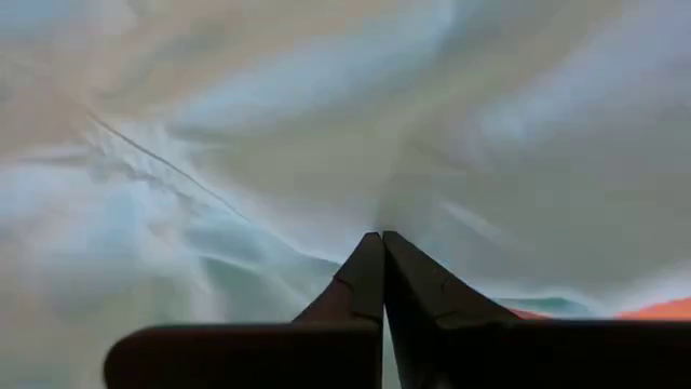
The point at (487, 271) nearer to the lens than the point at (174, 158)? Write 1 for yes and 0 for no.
1
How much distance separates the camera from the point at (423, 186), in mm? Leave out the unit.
131
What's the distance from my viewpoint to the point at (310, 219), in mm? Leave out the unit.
138
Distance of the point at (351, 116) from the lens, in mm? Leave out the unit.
135
